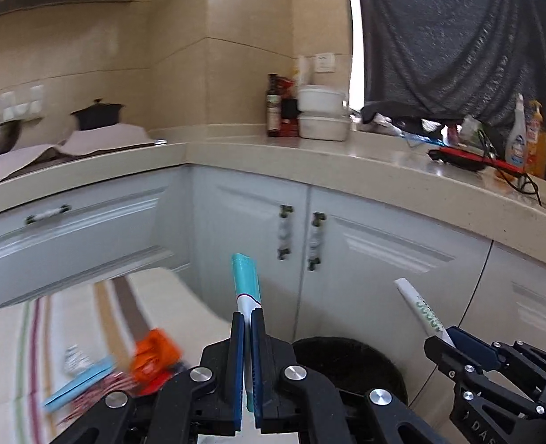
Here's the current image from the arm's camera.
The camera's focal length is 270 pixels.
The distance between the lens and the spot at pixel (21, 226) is 416 mm.
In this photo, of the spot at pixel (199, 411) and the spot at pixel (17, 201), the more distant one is the spot at pixel (17, 201).
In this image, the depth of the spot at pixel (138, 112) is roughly 1063 mm.
